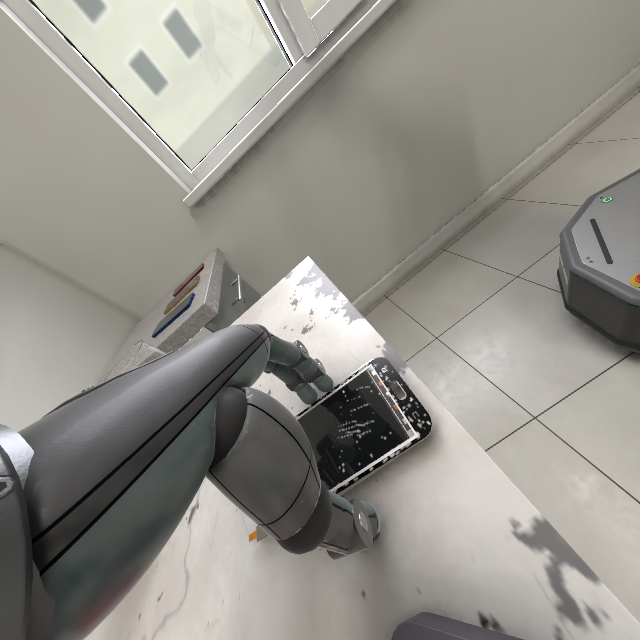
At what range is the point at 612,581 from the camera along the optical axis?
47.0 cm

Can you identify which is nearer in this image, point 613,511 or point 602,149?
point 613,511

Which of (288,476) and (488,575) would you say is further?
(488,575)

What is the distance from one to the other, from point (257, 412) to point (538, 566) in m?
0.145

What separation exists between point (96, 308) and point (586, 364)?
1.690m

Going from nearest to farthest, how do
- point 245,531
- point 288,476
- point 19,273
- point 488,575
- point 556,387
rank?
point 288,476 < point 488,575 < point 245,531 < point 556,387 < point 19,273

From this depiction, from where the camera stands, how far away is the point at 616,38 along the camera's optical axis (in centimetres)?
102.6

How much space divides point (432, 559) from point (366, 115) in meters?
1.211

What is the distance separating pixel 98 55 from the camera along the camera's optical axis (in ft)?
5.494

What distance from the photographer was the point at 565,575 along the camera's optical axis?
98 mm

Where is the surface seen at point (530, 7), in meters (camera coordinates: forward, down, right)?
(0.873, -1.194, 0.804)

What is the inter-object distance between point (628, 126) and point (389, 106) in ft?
3.858

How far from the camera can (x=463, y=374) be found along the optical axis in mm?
859

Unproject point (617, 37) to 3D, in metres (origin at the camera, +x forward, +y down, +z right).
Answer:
(1.025, -1.268, 1.335)

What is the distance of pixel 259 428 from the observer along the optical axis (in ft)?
0.260

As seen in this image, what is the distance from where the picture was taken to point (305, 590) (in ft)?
0.482

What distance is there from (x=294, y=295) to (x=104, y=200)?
888 mm

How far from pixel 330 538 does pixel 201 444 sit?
83 mm

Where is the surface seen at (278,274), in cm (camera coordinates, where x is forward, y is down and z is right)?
(111.7, -22.2, -20.3)

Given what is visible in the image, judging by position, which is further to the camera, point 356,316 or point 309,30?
point 309,30

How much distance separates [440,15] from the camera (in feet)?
2.646

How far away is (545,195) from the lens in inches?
43.65

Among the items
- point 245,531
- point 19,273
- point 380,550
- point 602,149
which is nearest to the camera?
point 380,550
